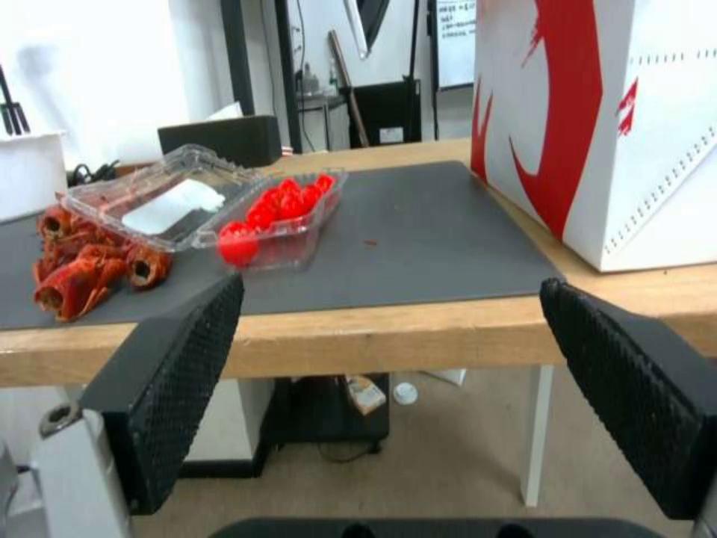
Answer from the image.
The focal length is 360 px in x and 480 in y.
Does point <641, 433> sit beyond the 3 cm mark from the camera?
Yes.
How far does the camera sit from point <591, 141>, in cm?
It's about 23.3 cm away.
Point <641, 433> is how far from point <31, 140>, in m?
I get 0.755 m.
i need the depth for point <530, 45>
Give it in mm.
Depth: 284 mm.
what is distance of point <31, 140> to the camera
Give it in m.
The depth is 0.552 m.
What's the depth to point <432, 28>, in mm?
The camera is 2377 mm from point <432, 28>.
